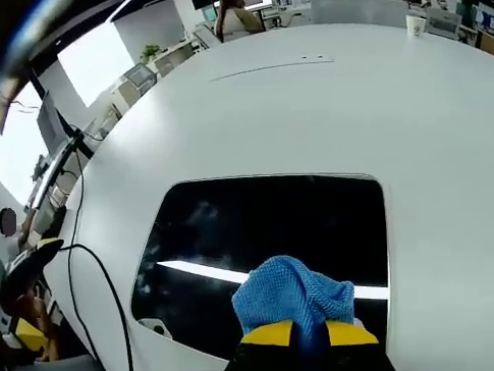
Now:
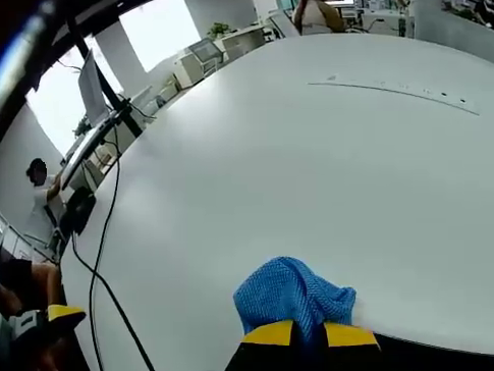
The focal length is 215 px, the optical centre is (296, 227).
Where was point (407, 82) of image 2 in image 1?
[280, 58]
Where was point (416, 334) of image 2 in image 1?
[243, 176]
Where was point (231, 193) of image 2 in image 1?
[154, 154]
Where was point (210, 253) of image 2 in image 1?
[141, 185]
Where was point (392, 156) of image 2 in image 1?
[245, 104]
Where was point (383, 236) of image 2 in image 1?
[228, 140]
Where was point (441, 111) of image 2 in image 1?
[297, 68]
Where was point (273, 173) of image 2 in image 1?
[176, 136]
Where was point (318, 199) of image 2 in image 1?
[197, 138]
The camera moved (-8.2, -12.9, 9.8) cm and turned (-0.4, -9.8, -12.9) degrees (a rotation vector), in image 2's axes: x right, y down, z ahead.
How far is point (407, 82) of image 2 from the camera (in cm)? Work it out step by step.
In image 1: (280, 58)
Lens distortion: too large to triangulate
Depth ≈ 27.9 cm
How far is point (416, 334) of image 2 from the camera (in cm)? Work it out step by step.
In image 1: (243, 176)
Lens distortion: too large to triangulate
Depth ≈ 11.1 cm
